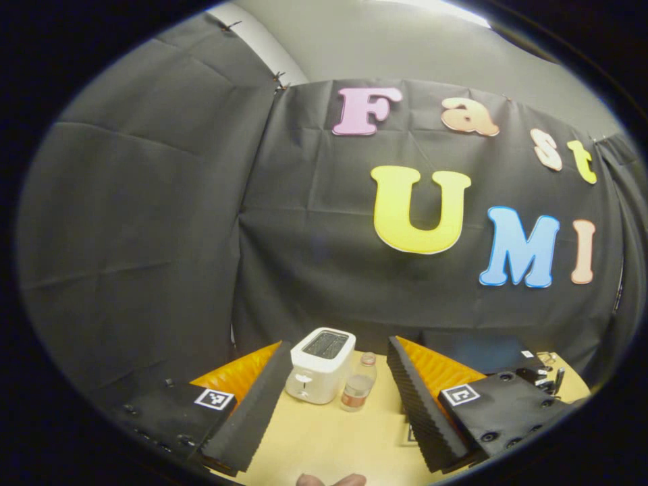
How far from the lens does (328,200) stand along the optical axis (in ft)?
2.574

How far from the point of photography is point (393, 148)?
0.726 meters

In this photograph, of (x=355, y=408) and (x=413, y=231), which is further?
(x=413, y=231)

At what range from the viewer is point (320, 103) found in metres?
0.813

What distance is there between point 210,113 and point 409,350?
34.51 inches

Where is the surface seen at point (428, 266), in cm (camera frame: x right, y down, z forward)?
(35.2, 8.8, 66.6)

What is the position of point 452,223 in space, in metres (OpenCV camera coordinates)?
(0.433, -0.077, 0.635)

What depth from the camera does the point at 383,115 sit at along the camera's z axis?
748mm

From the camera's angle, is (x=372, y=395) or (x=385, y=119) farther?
(x=385, y=119)

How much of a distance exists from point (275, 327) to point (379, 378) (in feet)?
1.574

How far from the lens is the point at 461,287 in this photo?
2.065 feet

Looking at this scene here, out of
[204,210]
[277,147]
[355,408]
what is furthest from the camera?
[277,147]

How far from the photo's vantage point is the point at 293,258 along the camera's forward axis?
2.628ft

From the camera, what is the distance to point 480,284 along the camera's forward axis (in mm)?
606

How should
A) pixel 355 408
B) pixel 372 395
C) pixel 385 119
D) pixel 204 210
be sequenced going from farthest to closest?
pixel 385 119, pixel 204 210, pixel 372 395, pixel 355 408

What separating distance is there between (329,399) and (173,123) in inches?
39.51

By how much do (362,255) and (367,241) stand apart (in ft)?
0.185

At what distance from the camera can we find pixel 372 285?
728 mm

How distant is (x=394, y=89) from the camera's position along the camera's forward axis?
72.6 centimetres

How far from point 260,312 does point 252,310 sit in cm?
3.7

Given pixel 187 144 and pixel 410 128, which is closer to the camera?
pixel 187 144

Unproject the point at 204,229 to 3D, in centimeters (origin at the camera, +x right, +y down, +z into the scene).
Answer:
(-39.9, -5.2, 64.5)

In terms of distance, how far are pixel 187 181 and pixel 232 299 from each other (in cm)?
52.8
